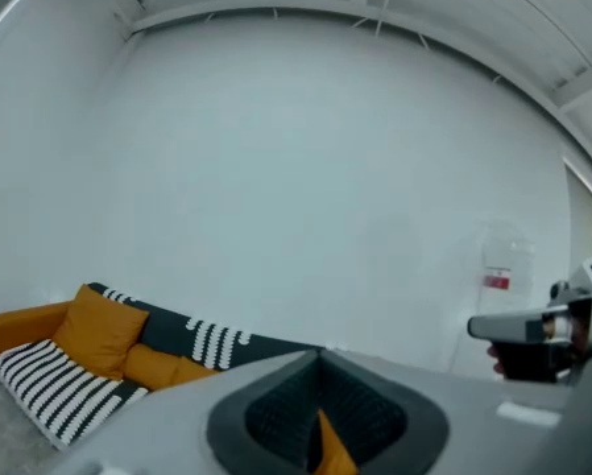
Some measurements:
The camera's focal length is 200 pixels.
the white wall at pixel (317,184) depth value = 94 centimetres
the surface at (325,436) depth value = 42 centimetres
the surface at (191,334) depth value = 80 centimetres
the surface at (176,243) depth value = 93 centimetres
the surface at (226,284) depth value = 90 centimetres
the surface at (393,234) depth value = 90 centimetres
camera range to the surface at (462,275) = 85 centimetres
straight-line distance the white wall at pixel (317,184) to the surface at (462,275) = 91 centimetres
